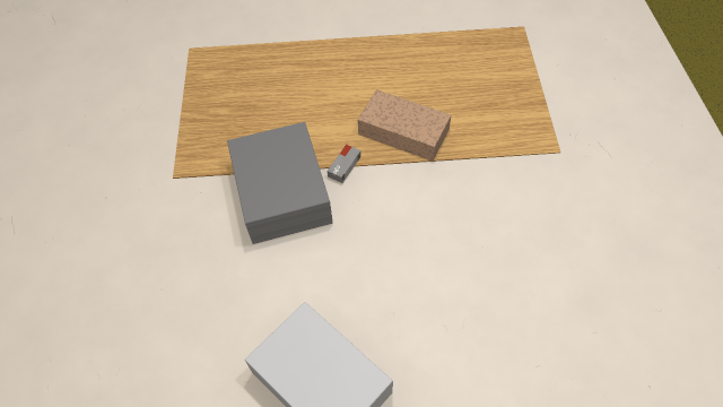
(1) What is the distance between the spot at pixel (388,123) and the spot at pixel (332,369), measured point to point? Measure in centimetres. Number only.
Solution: 34.4
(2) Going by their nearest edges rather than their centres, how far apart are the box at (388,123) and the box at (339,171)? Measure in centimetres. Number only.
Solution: 3.2
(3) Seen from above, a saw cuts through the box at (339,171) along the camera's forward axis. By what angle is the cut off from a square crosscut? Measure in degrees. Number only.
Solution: 61
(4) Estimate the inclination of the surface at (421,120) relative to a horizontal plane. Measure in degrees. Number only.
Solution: 0
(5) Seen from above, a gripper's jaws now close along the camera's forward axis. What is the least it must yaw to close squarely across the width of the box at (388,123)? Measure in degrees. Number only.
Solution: 26
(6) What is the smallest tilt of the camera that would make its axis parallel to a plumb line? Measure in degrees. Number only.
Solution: 32
